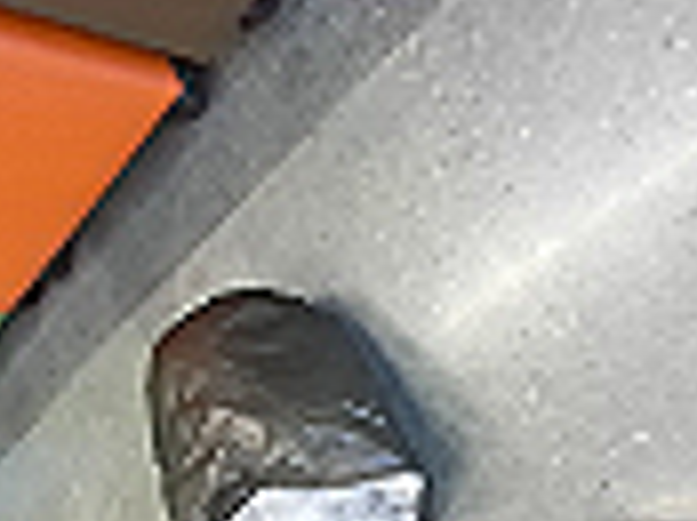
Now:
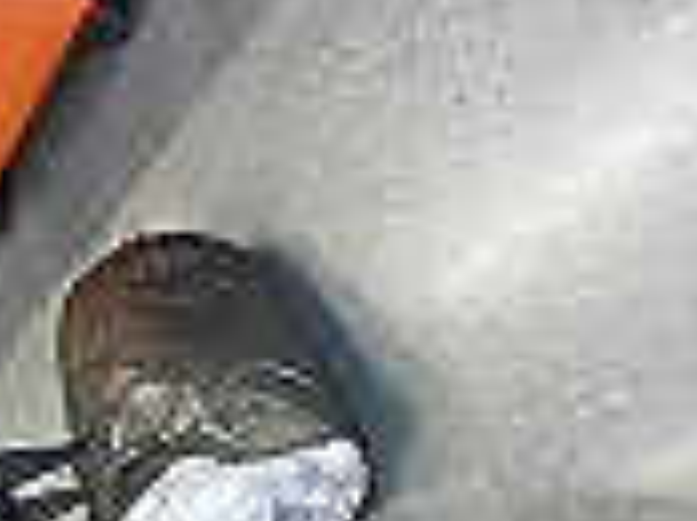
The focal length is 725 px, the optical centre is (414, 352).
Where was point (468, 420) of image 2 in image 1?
[513, 457]
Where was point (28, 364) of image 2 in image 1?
[83, 398]
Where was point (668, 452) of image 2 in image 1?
[686, 486]
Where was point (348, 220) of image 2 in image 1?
[406, 284]
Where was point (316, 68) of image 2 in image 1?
[382, 153]
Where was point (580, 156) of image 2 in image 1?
[615, 242]
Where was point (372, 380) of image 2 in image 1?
[426, 421]
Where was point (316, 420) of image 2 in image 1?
[385, 453]
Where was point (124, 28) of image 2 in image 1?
[197, 107]
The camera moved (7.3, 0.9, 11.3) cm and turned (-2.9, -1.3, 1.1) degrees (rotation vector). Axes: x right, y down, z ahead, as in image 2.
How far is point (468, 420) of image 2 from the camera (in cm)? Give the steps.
In image 1: (513, 457)
Lens distortion: small
Without the rotation = (513, 457) rotated by (2.9, 1.3, -1.1) degrees = (531, 418)
Disparity in x = 531 - 468 = 63 px
Pixels from centre = 531 - 414 = 117 px
Depth = (focal length × move right - pixels from centre × move ahead) / disparity = (725 × 7.3 - 117 × 11.3) / 63 = (5292.5 - 1322.1) / 63 = 3970.4 / 63 = 63.0 cm
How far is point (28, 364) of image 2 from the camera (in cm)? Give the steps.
In image 1: (83, 398)
Lens distortion: small
Without the rotation = (83, 398) rotated by (2.9, 1.3, -1.1) degrees = (104, 367)
Disparity in x = 104 - 28 = 76 px
Pixels from centre = 104 - 414 = -310 px
Depth = (focal length × move right - pixels from centre × move ahead) / disparity = (725 × 7.3 - (-310) × 11.3) / 76 = (5292.5 - (-3503)) / 76 = 8795.5 / 76 = 115.7 cm
